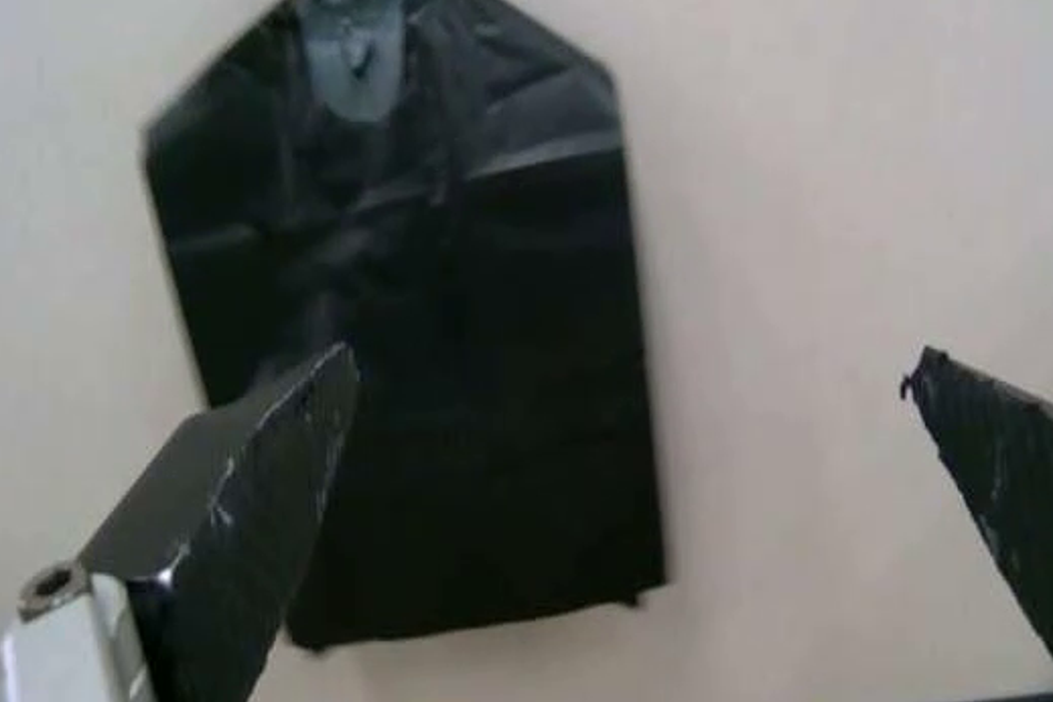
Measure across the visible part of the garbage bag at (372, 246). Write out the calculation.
Physical span ~ 29.3 cm
Edges: (175, 277), (630, 207)
Apparent span = sqrt((630 - 175)**2 + (277 - 207)**2) = 460 px
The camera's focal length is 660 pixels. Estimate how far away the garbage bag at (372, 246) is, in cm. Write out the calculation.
Depth = focal length * physical span / apparent span = 660 * 29.3 / 460 = 42.0 cm
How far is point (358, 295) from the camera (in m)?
0.430
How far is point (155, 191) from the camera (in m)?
0.408
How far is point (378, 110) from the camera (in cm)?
40.3
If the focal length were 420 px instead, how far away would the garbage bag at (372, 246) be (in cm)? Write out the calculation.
Depth = focal length * physical span / apparent span = 420 * 29.3 / 460 = 26.8 cm
